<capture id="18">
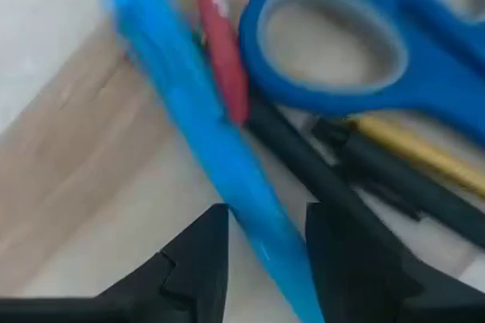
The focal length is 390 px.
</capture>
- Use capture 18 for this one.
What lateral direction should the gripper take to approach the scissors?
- right
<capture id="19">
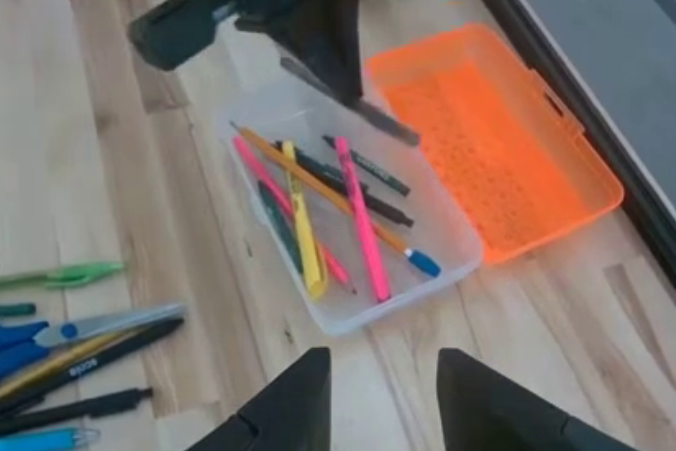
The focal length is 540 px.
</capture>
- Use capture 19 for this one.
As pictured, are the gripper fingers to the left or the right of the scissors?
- right
